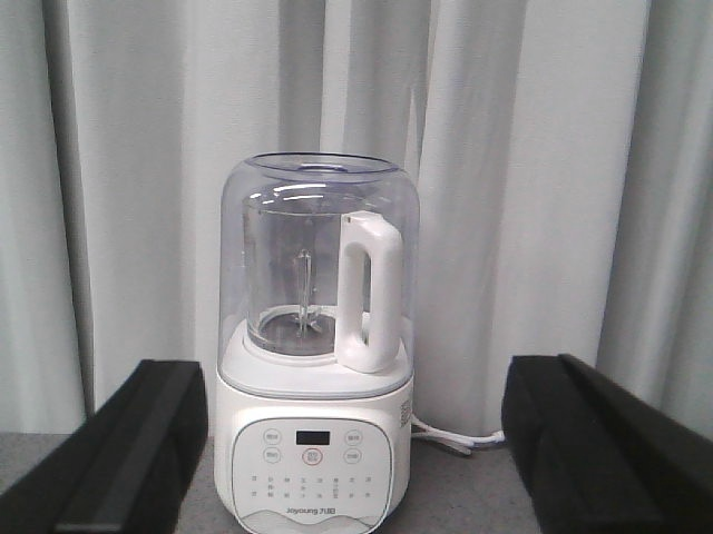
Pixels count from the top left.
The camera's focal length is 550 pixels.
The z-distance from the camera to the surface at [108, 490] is 7 cm.
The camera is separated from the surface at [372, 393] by 51 cm.
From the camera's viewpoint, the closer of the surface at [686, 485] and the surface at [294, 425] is the surface at [686, 485].
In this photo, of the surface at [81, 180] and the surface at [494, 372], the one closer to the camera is the surface at [81, 180].
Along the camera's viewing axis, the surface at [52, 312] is 66 cm out.
